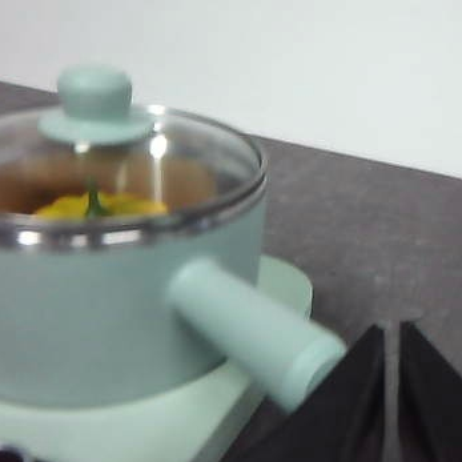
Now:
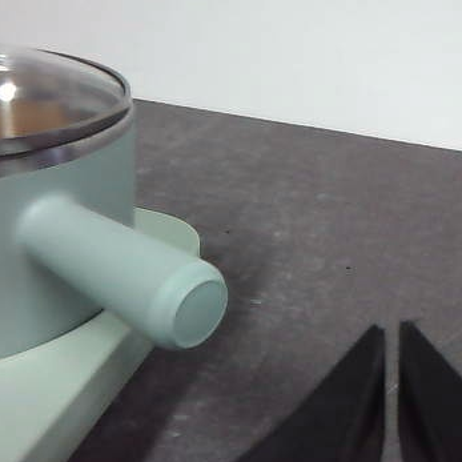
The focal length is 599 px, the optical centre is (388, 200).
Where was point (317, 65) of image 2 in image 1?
[420, 109]
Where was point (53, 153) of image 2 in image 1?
[201, 223]
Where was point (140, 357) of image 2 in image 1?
[257, 403]
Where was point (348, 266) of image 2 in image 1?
[445, 319]
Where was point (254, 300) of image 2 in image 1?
hidden
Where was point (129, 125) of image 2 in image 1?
[264, 192]
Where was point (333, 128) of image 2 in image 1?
[432, 170]
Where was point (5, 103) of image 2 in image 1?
[157, 158]
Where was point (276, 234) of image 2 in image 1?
[377, 280]
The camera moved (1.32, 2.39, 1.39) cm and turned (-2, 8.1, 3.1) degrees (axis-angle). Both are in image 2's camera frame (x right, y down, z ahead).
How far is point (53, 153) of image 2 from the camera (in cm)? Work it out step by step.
Same point in image 1: (201, 223)
Lens distortion: small
Corrected for the turn = (201, 223) rotated by (2, -8.1, -3.1) degrees = (104, 216)
Parallax in y = 216 - 153 = 63 px
Pixels from centre = 216 - 200 = 16 px
Depth = (focal length · move down - pixels from centre · move ahead) / parallax = (599 · 2.39 - 16 · 1.39) / 63 = (1431.61 - 22.24) / 63 = 1409.37 / 63 = 22.4 cm
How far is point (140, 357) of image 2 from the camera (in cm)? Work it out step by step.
Same point in image 1: (257, 403)
Lens distortion: small
Corrected for the turn = (257, 403) rotated by (2, -8.1, -3.1) degrees = (178, 397)
Parallax in y = 397 - 357 = 40 px
Pixels from centre = 397 - 200 = 197 px
Depth = (focal length · move down - pixels from centre · move ahead) / parallax = (599 · 2.39 - 197 · 1.39) / 40 = (1431.61 - 273.83) / 40 = 1157.78 / 40 = 28.9 cm
